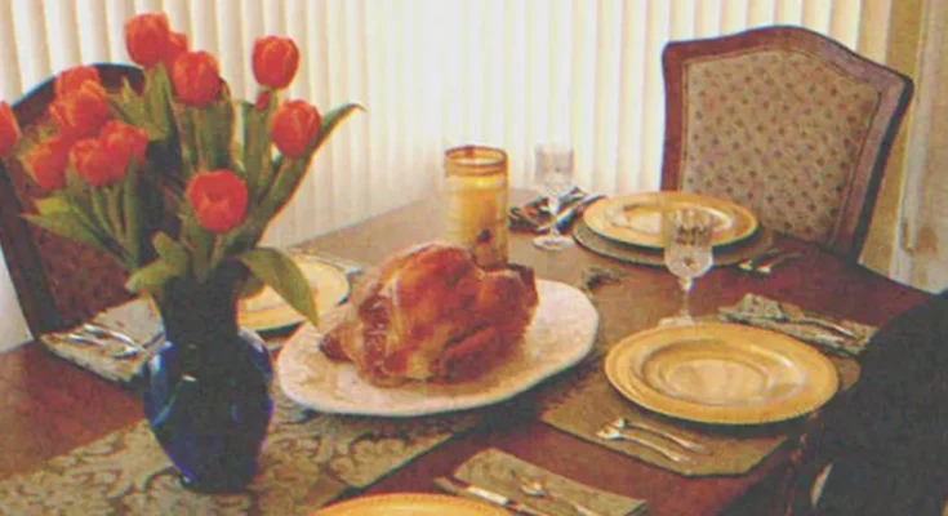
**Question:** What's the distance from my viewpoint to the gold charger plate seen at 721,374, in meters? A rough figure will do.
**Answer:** 2.61 m or so.

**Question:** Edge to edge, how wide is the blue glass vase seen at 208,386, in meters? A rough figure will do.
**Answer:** 0.15 m

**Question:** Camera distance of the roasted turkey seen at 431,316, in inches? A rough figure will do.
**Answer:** Somewhere near 98 in.

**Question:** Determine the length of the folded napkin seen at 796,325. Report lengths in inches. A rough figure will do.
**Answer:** Best guess, 8 in.

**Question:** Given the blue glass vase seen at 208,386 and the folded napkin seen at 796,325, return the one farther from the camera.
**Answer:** The more distant is the folded napkin.

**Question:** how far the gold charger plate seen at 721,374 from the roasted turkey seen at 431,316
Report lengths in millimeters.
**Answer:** Just about 413 mm.

